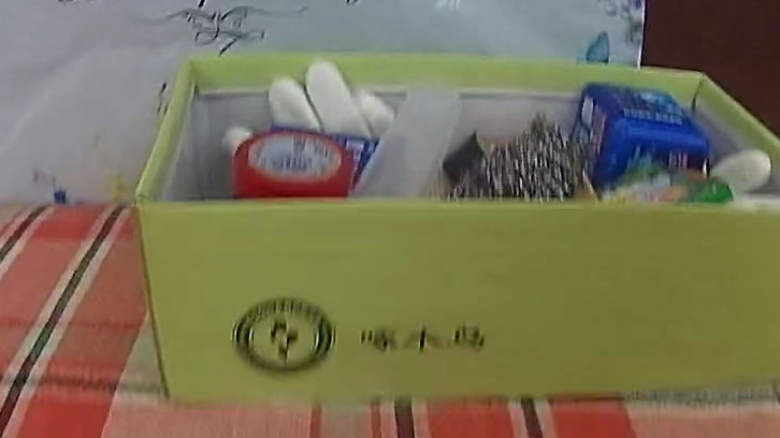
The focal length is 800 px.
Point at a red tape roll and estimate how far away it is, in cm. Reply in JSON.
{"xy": [291, 165], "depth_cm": 30.6}
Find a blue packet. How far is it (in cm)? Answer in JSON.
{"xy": [640, 133], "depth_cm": 33.9}
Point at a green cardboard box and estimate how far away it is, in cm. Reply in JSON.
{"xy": [501, 289], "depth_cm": 27.6}
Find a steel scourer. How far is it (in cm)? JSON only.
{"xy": [522, 160], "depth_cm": 27.9}
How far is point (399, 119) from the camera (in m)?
0.38
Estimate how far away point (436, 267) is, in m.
0.27
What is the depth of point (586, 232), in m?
0.26
